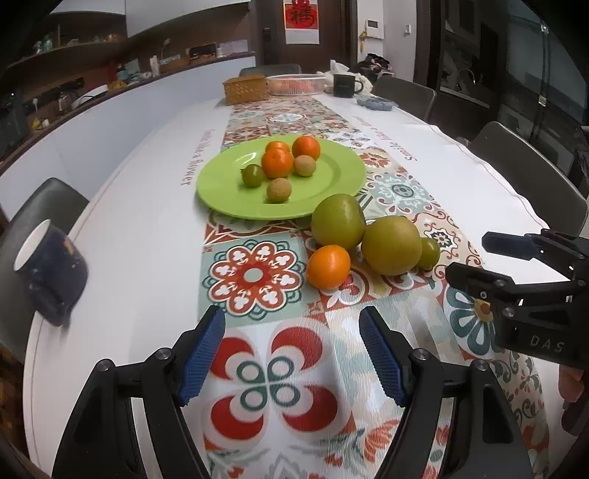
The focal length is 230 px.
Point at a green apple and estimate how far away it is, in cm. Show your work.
Location: (338, 220)
Opposite edges: (311, 215), (365, 226)
Size in the image = √((365 − 311)² + (226 − 215)²) = 55 px
Actual size ≈ 4.6 cm
Depth = focal length × actual size / size in the image = 230 × 4.6 / 55 = 19.2 cm
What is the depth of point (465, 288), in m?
0.118
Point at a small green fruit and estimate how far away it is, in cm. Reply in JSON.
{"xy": [429, 252], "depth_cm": 17.4}
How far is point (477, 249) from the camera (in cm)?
20.0
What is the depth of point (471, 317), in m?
0.149
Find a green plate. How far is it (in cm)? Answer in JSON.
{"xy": [228, 192], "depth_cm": 26.5}
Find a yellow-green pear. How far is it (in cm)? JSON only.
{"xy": [391, 246], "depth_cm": 15.9}
